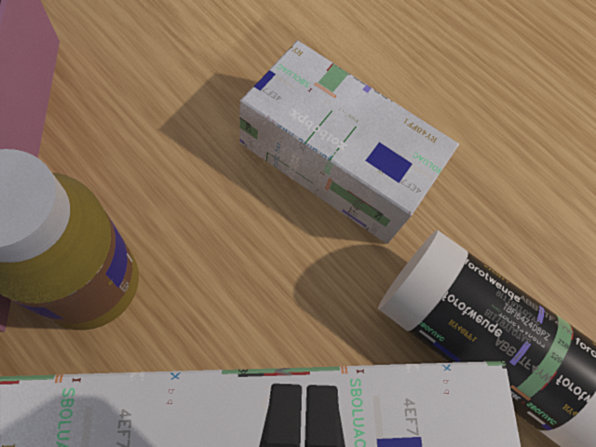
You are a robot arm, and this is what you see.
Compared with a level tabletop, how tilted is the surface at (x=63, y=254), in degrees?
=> 64°
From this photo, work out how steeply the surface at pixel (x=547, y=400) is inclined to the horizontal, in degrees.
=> 49°
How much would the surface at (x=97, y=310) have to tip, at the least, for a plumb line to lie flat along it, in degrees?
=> 0°
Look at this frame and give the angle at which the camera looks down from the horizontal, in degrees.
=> 68°
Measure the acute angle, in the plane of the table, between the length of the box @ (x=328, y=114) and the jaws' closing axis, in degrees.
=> 33°
